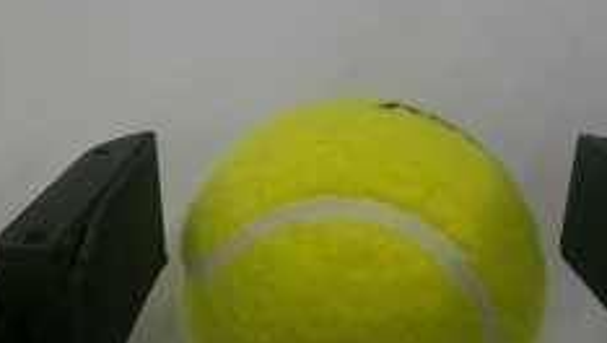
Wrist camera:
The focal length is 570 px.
farther from viewpoint the yellow tennis ball at (361,284) vs point (123,32):
point (123,32)
point (214,250) range from camera (cm):
7.4
point (416,289) depth (from camera) (cm):
6.7
camera range to point (94,136) (cm):
14.0
point (211,37) distance to camera (cm):
15.7
range to point (333,302) (cm):
6.8
